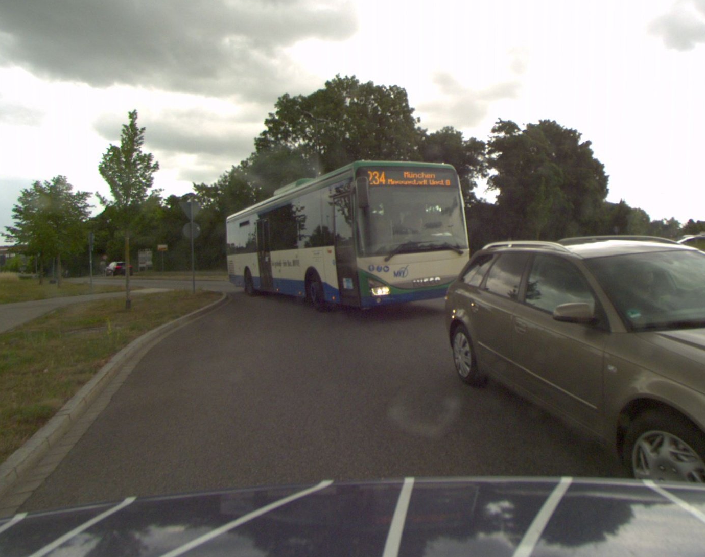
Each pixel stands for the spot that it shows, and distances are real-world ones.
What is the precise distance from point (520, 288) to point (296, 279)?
27.1 ft

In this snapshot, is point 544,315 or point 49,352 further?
point 49,352

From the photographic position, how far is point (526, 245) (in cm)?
4011

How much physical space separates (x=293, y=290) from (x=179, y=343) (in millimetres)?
3440

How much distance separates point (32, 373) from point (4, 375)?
0.97ft

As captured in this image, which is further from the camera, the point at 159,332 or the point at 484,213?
the point at 484,213

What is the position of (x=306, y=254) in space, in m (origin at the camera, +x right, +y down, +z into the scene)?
(-0.97, -0.57, 10.72)

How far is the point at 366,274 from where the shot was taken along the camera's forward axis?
832 centimetres

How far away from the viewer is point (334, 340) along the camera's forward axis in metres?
8.10

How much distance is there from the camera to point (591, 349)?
107 inches

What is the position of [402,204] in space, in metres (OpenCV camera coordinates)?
(1.01, -1.45, 8.92)

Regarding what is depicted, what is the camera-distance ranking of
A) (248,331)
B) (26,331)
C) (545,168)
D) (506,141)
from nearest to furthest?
(248,331) → (26,331) → (506,141) → (545,168)

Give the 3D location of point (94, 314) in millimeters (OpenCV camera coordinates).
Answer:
(-7066, 940, 14161)

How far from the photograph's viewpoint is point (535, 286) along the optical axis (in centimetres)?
381

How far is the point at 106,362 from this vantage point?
7458mm

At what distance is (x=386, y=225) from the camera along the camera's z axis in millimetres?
10504

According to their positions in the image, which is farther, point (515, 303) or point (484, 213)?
point (484, 213)

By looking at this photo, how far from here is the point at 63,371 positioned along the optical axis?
273 inches

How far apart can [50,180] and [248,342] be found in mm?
24054

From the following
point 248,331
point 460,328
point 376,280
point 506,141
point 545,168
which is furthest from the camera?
point 545,168

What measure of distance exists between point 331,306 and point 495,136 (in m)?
39.3

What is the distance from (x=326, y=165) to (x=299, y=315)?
2564 centimetres

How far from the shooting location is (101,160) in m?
12.4
